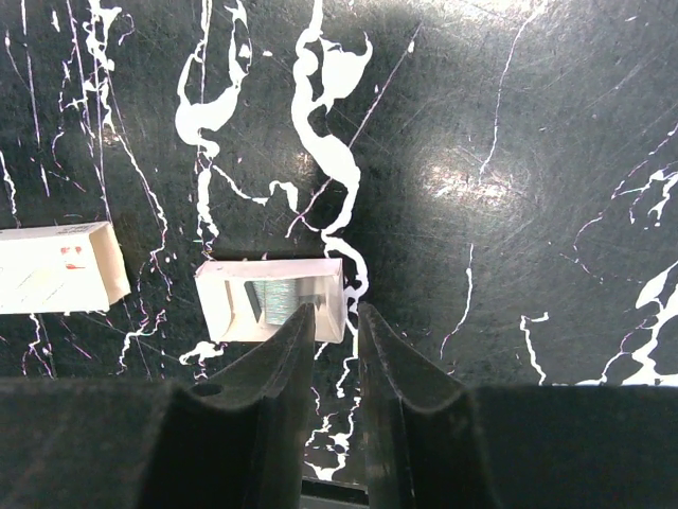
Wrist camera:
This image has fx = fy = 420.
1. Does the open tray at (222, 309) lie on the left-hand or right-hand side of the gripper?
left
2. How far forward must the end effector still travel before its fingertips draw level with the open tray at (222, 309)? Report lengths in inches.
about 0.3 inches
